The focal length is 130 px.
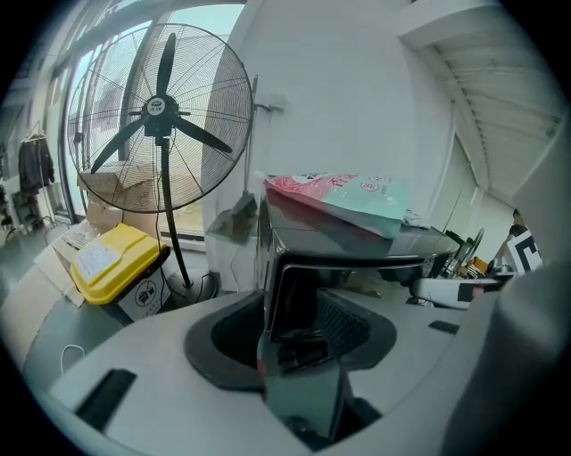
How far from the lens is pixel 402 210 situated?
12.2 cm

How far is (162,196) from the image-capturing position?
483mm

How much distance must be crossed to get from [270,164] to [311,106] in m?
0.41

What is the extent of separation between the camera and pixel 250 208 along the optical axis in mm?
732

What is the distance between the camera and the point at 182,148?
0.47m

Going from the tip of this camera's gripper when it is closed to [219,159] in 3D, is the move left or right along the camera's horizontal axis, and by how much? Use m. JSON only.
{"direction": "left", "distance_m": 0.309}

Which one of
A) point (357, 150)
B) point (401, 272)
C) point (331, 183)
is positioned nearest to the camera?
point (401, 272)

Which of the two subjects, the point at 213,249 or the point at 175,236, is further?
the point at 213,249

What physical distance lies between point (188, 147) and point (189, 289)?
0.86 metres

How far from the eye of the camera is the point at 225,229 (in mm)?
683

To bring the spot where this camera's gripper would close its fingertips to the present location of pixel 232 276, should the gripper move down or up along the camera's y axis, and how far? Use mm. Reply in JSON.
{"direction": "down", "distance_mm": 286}

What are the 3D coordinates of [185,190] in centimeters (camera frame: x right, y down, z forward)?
(-44.2, -15.7, 49.4)

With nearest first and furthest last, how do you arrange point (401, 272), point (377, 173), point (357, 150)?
point (401, 272), point (357, 150), point (377, 173)

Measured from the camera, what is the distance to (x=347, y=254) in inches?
4.28

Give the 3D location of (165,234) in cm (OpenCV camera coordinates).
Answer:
(-127.9, 9.1, 113.8)

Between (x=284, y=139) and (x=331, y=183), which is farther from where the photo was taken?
(x=284, y=139)

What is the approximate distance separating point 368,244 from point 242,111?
0.69 m

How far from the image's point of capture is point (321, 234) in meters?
0.13

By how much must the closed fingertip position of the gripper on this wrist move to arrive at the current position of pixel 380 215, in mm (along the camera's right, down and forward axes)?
(94, -65, 19)

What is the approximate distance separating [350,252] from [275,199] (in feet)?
0.41

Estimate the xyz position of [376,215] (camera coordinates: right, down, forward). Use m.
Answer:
(0.099, -0.011, 0.133)

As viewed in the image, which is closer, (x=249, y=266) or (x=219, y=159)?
(x=219, y=159)

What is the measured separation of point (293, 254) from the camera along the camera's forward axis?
10.4 cm

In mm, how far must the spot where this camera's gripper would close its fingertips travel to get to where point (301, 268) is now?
23

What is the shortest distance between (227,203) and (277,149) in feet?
1.40

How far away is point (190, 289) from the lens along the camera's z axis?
74.7 centimetres
